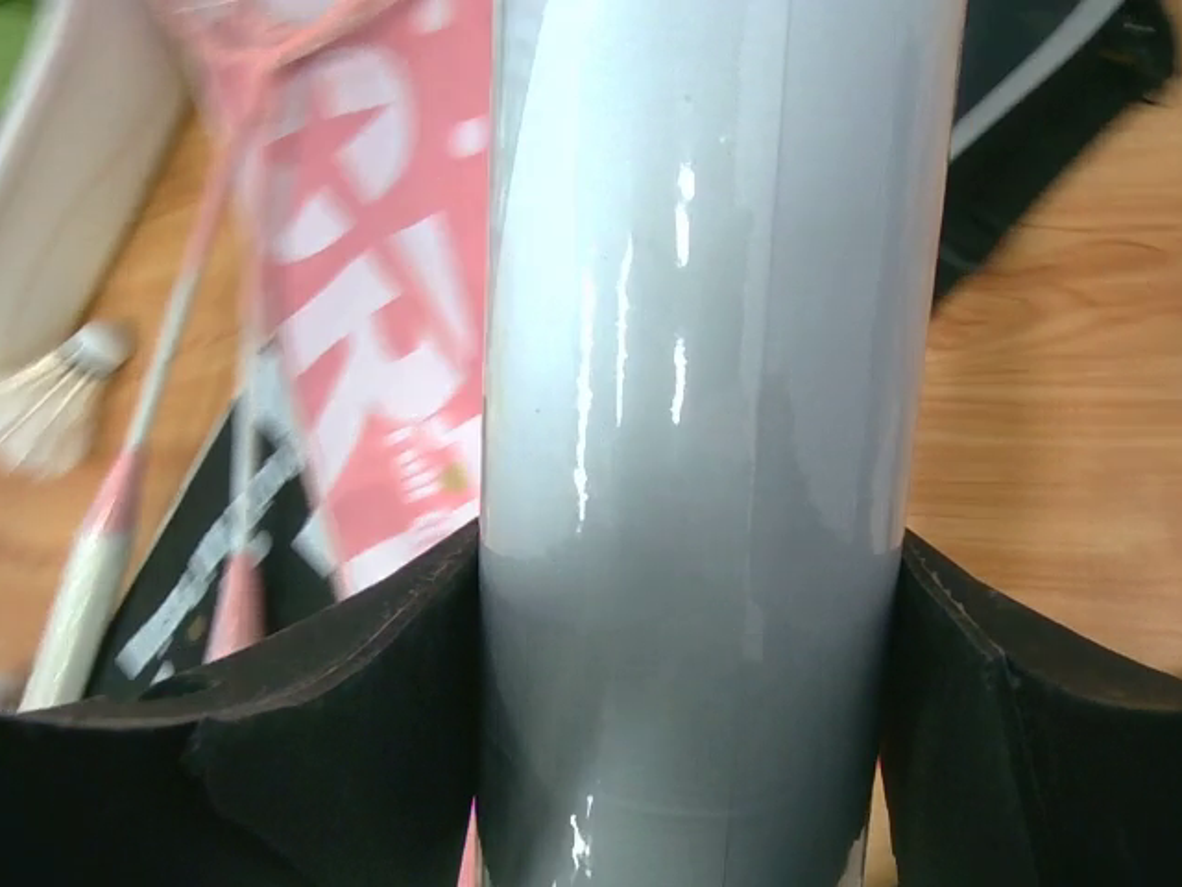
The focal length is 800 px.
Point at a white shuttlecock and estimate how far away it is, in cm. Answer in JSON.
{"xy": [23, 416], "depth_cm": 42.1}
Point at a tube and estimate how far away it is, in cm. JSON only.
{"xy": [724, 139], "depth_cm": 8.1}
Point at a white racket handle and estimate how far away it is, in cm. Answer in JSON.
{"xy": [98, 558], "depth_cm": 39.0}
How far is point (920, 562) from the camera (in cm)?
11.4
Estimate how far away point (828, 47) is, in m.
0.08
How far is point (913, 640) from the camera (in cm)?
10.5
